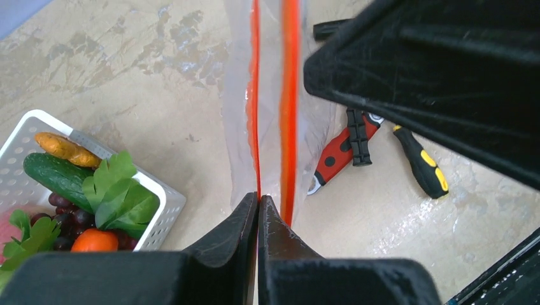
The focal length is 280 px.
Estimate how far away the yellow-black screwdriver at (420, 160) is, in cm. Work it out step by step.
Actual span ≈ 2.4 cm
Edges: (411, 166), (428, 155)
Apparent span = sqrt((428 - 411)^2 + (166 - 155)^2) = 20 px
Distance = focal length * actual span / apparent span = 280 * 2.4 / 20 = 33.6 cm
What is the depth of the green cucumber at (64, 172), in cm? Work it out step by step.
Actual span ≈ 3.6 cm
Edges: (54, 192), (70, 162)
Apparent span = sqrt((70 - 54)^2 + (192 - 162)^2) = 34 px
Distance = focal length * actual span / apparent span = 280 * 3.6 / 34 = 29.6 cm
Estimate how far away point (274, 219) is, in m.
0.10
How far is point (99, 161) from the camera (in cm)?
31.8
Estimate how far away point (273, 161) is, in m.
0.37
